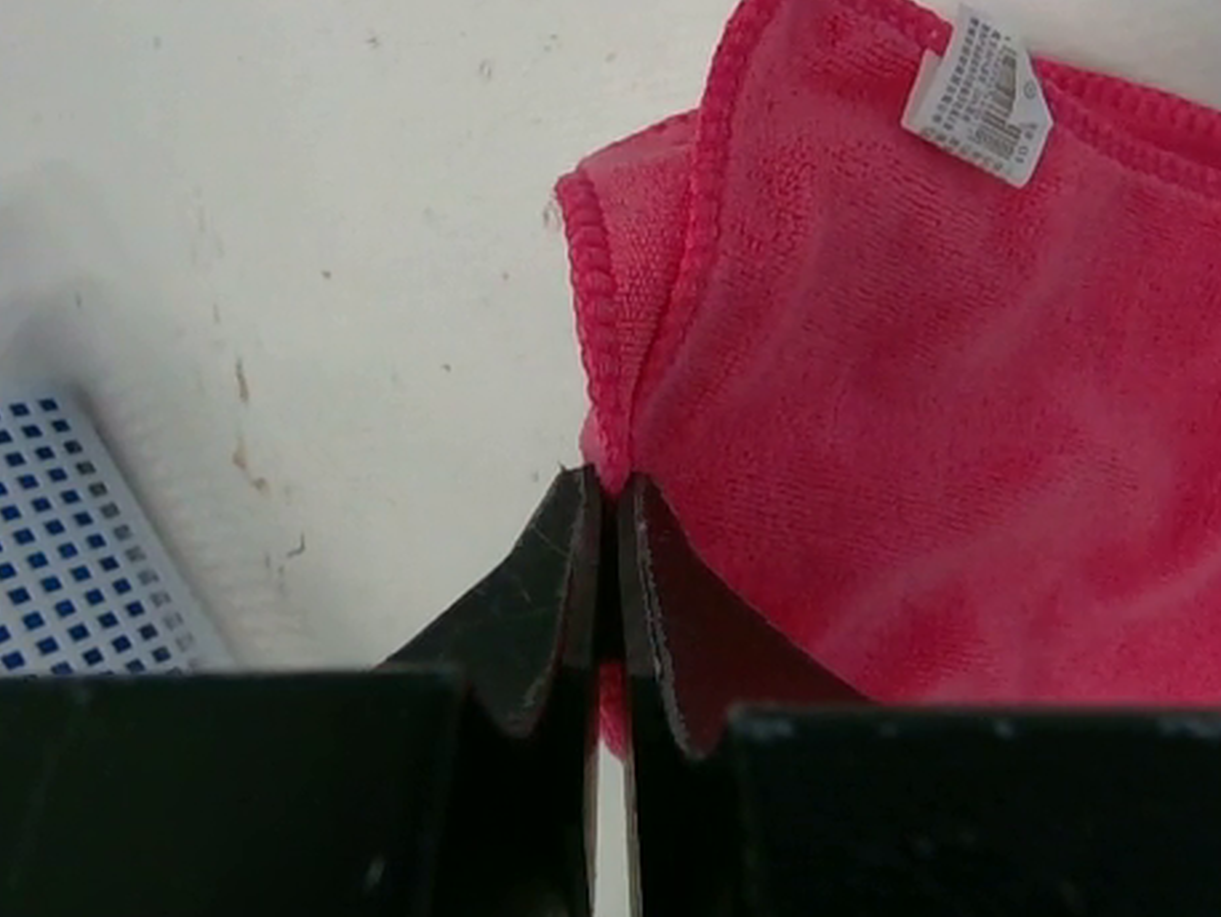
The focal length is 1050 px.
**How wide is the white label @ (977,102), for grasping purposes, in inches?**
1.2

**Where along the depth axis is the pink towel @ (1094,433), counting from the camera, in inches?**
9.1

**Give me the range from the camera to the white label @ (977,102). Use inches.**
8.4

